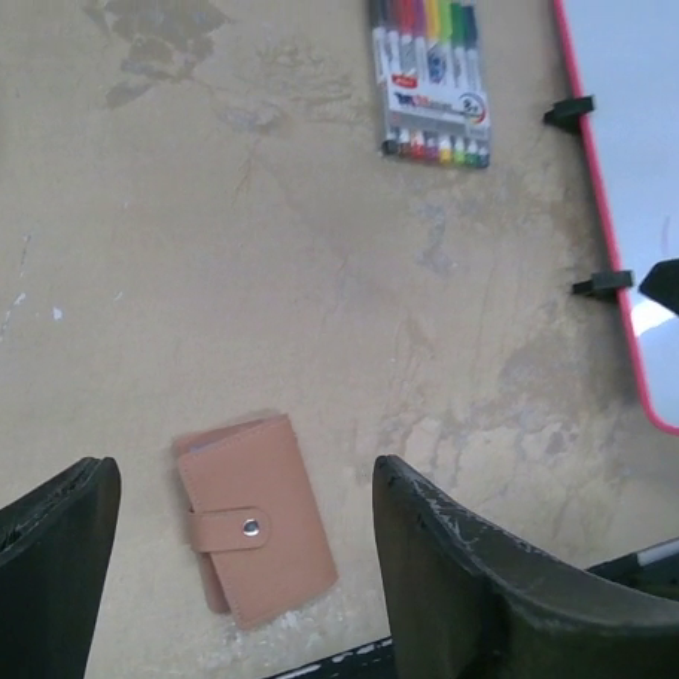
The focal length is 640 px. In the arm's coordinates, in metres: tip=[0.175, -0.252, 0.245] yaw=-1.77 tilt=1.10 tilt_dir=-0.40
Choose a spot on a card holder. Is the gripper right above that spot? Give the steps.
Card holder: at (256, 529)
Where the gripper would land: (108, 496)
Offset right in the image: about 0.082 m
Offset up in the image: about -0.018 m
Image right, in the arm's axes = (cos(yaw), sin(yaw)) = (cos(-1.77), sin(-1.77)) = (-0.198, -0.980)
Image up, in the arm's axes = (-sin(yaw), cos(yaw)) = (0.980, -0.198)
Move = offset right * image right + offset up * image up = 0.082 * (-0.198, -0.980) + (-0.018) * (0.980, -0.198) = (-0.034, -0.077) m
Goal = tip + move = (0.175, -0.252) + (-0.034, -0.077) = (0.141, -0.329) m
Length of the move = sqrt((-0.034)^2 + (-0.077)^2) = 0.084 m
Lined up (within 0.02 m)? 0.084 >= 0.02, so no
